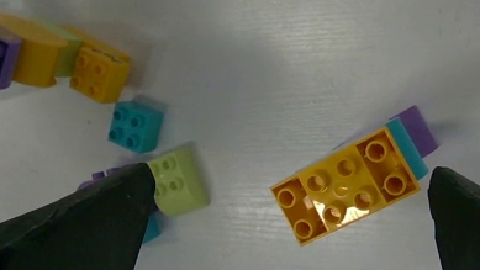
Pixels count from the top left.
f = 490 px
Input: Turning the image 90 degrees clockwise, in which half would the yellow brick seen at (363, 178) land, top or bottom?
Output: bottom
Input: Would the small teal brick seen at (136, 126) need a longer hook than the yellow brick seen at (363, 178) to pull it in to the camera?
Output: yes
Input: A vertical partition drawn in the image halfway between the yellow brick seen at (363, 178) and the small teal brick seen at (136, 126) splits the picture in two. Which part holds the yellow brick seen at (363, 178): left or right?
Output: right
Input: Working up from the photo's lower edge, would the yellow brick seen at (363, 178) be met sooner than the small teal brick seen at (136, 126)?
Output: yes
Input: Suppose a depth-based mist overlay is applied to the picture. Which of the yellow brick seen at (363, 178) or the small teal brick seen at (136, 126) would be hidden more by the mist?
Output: the small teal brick
